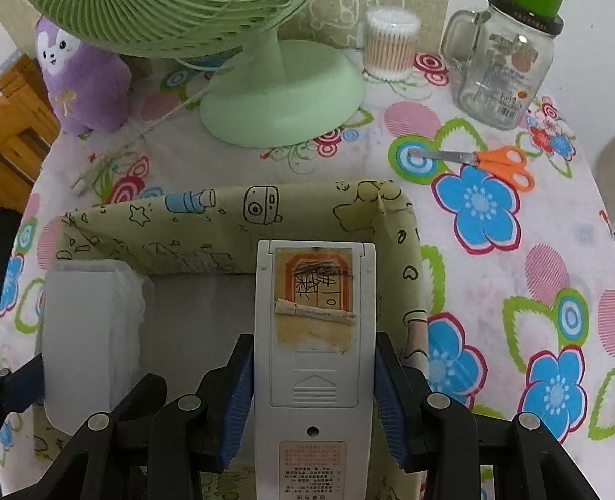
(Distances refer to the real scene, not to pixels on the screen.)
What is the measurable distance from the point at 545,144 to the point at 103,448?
1.337ft

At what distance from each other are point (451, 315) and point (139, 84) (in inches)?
18.45

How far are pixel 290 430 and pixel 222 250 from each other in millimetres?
108

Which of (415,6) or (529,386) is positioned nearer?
(529,386)

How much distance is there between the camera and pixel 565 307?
0.19 metres

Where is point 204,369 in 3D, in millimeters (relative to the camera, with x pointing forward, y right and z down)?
(197, -72, 82)

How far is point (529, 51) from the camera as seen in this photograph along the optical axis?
0.17m

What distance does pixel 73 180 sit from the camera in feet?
0.97

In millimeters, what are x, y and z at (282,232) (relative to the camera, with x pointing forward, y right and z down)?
(155, -12, -9)

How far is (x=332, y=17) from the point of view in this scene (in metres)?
0.30

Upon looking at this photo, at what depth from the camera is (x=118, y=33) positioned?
5.02 inches

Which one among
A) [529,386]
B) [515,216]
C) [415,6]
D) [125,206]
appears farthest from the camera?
[415,6]

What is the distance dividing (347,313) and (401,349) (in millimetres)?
28

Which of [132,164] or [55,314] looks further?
[132,164]

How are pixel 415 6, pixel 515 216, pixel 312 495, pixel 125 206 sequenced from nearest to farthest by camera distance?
1. pixel 312 495
2. pixel 125 206
3. pixel 515 216
4. pixel 415 6

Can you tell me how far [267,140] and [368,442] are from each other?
0.25 meters

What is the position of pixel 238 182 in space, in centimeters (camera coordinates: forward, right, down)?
(26.1, -6.0, -5.8)

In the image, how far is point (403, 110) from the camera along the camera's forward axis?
0.28 meters

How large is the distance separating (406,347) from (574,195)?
282 millimetres

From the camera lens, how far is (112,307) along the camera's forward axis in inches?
4.21

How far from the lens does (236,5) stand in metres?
0.12

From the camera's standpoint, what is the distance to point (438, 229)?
0.746ft
